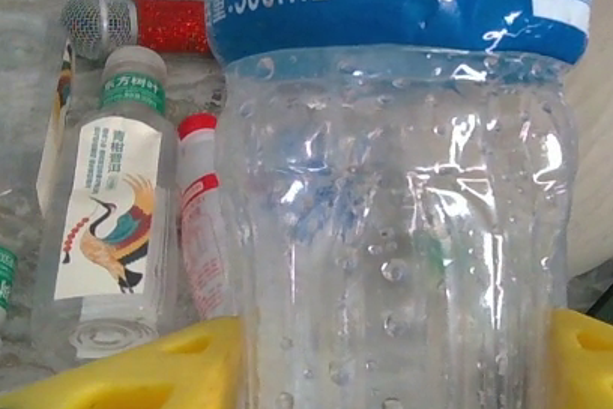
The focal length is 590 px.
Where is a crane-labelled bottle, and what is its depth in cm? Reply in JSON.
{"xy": [104, 301], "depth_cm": 25.8}
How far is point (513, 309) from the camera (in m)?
0.076
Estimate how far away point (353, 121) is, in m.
0.073
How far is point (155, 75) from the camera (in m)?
0.388
